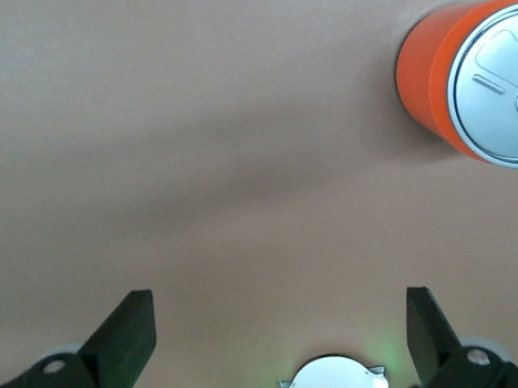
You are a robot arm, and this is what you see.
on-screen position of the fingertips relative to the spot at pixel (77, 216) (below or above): Below
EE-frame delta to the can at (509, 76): Right 0.207 m, up 0.090 m, forward 0.258 m
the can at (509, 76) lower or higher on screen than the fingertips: Higher
